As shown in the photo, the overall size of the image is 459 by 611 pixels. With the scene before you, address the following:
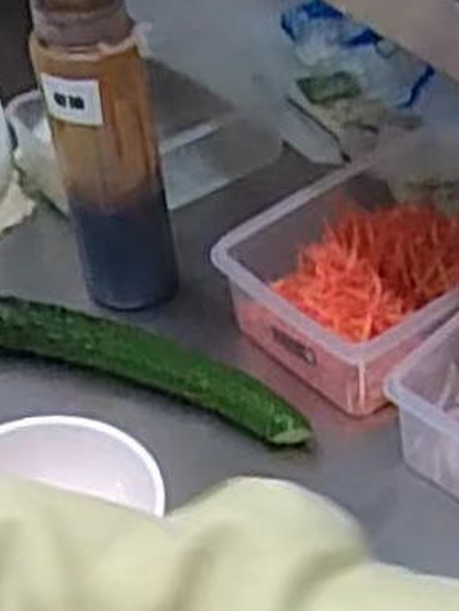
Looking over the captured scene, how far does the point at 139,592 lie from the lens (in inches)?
12.17

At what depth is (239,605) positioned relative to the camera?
299 mm

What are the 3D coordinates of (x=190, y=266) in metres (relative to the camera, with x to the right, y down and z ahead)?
(-0.032, -0.032, 0.972)

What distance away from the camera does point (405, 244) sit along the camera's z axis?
2.595 feet

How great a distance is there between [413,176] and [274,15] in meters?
0.30

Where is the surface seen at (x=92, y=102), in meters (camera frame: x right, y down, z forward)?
(-0.083, -0.125, 0.722)

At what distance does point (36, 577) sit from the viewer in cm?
31.1

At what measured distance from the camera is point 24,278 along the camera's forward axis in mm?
907

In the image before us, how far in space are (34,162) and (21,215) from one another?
45 mm

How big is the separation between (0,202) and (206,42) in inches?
10.49

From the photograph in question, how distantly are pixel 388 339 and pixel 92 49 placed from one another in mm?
250

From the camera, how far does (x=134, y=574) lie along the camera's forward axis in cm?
31.3

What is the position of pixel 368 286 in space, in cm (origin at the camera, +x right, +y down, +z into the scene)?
(9.6, -1.3, 77.6)

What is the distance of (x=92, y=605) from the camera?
0.31 metres

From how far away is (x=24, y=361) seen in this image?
81.1 centimetres

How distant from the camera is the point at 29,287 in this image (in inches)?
35.78

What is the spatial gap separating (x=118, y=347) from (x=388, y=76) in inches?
16.21
